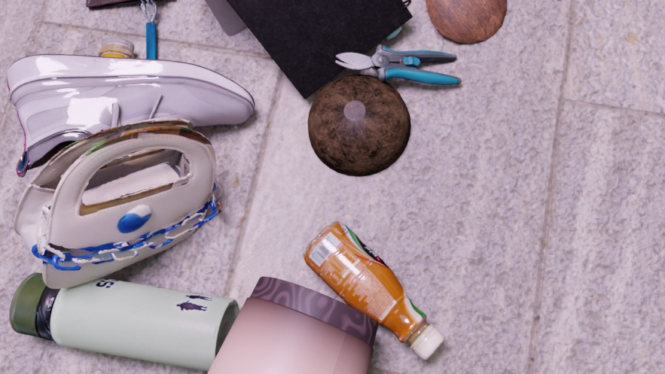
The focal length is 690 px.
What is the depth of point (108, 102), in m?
0.710
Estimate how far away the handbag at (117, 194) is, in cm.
69.4
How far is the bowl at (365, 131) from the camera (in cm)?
78.6
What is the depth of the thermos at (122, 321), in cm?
73.0
